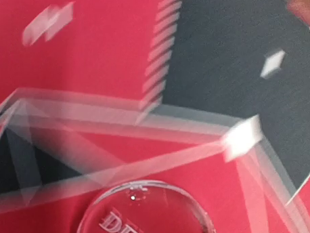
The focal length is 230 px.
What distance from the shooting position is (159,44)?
0.105 meters

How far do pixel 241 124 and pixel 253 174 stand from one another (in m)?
0.025

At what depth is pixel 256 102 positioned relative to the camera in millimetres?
104

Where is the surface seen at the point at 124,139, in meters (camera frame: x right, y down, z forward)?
(-0.013, 0.010, 0.097)

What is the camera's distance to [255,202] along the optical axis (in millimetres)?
97

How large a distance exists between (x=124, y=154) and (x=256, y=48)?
3.34 inches

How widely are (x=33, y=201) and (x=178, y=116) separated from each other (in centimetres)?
7.7

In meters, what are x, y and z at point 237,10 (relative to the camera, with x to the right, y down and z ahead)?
(0.045, -0.059, 0.112)

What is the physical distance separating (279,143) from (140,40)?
8.4 centimetres

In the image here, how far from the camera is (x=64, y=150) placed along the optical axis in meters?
0.094

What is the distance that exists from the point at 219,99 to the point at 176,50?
30 millimetres

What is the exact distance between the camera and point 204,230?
83 millimetres

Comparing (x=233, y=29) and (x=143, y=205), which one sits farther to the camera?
(x=233, y=29)

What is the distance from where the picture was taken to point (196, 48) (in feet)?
0.347

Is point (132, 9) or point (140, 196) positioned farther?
point (132, 9)

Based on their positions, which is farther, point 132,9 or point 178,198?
point 132,9

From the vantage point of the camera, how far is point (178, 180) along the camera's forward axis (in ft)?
0.315

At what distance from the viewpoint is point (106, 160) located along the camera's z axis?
9.5cm

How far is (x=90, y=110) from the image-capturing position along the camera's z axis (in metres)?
0.098

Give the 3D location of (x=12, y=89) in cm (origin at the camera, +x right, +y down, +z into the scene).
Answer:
(-7.0, -1.5, 9.7)
